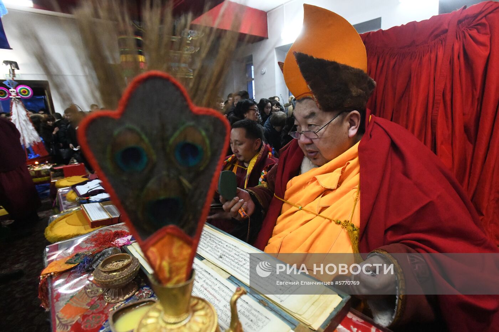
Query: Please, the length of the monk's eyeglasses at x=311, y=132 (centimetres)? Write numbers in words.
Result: Eighteen centimetres
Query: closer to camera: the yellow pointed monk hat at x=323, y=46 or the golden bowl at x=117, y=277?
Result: The golden bowl
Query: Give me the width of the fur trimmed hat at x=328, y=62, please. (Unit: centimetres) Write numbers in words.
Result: Twenty-four centimetres
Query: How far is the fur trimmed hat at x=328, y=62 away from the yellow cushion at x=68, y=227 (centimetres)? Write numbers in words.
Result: One hundred thirteen centimetres
